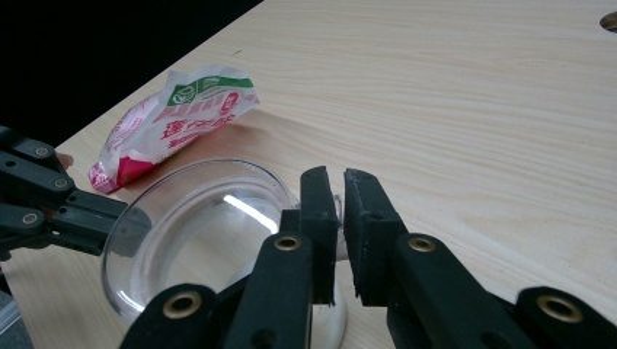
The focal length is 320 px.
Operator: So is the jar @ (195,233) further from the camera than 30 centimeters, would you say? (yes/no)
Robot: no
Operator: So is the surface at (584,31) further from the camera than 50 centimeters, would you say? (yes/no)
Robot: no
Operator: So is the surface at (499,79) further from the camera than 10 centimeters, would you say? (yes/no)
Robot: yes
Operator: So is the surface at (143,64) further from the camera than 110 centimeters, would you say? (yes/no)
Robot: no
